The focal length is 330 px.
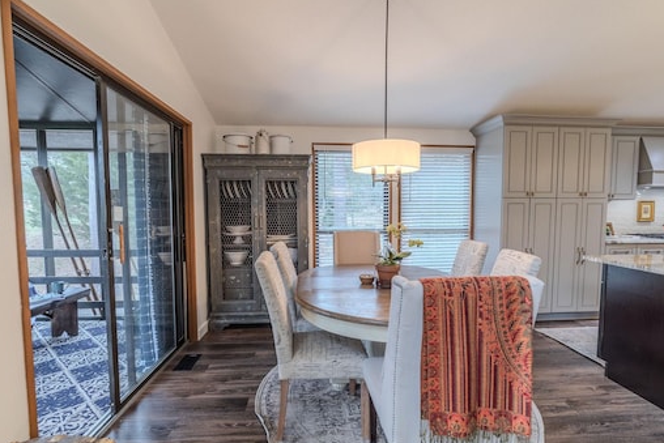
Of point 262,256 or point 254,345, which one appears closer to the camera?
point 262,256

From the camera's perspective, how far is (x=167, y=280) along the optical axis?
2.88m

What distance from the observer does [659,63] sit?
115 inches

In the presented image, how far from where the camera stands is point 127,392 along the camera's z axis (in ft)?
7.08

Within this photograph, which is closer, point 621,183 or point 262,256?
point 262,256

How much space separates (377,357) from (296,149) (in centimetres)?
280

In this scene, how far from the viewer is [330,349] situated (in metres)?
1.83

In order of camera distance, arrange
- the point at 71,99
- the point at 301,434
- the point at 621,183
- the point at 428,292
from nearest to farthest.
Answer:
1. the point at 428,292
2. the point at 301,434
3. the point at 71,99
4. the point at 621,183

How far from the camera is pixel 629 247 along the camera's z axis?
3665 millimetres

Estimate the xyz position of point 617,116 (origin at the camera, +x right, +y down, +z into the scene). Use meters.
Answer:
(3.26, -1.19, 3.73)

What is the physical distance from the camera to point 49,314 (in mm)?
3107

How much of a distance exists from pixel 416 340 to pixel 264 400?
1.48 metres

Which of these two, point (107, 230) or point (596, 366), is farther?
point (596, 366)

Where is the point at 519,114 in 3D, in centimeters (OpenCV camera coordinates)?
(199, -112, 348)

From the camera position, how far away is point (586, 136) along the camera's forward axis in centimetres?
350

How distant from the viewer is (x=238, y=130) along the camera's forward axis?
394cm

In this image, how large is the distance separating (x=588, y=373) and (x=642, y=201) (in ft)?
9.59

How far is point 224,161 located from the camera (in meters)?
3.42

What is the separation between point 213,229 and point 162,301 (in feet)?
3.01

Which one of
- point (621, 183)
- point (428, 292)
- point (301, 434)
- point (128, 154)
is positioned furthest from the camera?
point (621, 183)

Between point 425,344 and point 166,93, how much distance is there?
2.65 meters

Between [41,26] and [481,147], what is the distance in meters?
3.91

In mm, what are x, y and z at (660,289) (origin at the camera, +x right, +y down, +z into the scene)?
(2123, 443, 2060)
